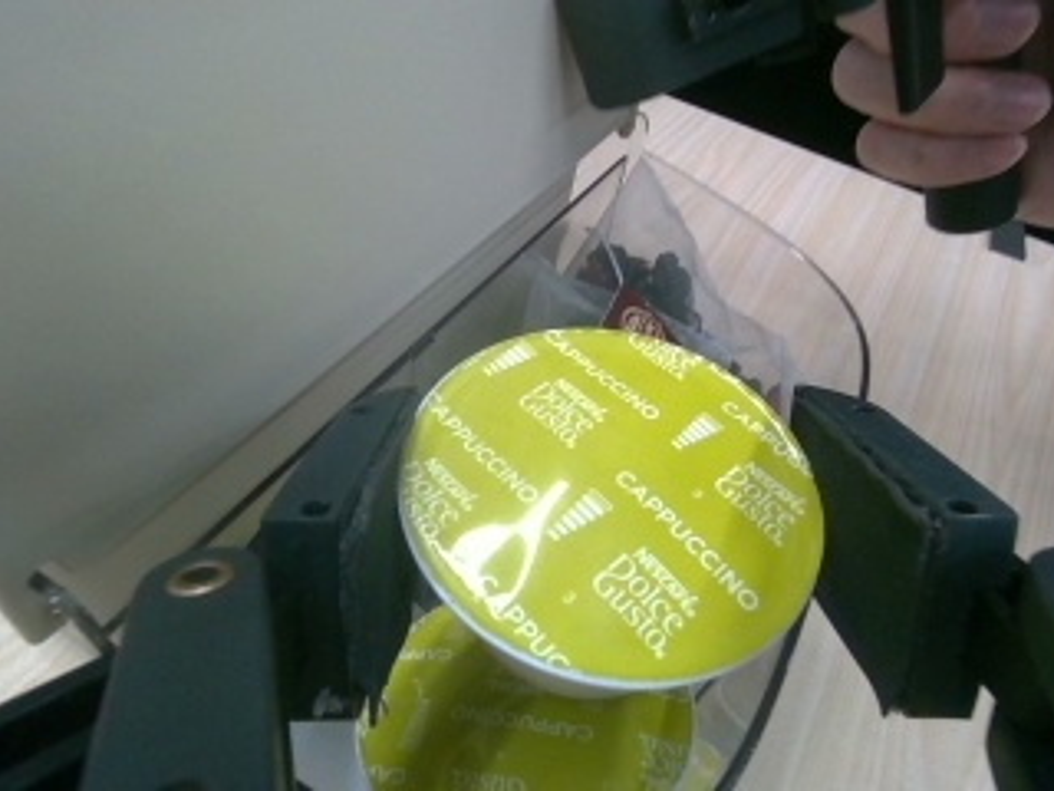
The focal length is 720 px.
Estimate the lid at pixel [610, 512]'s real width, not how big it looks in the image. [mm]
It's about 47mm across.
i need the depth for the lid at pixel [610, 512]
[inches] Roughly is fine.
Roughly 3in.
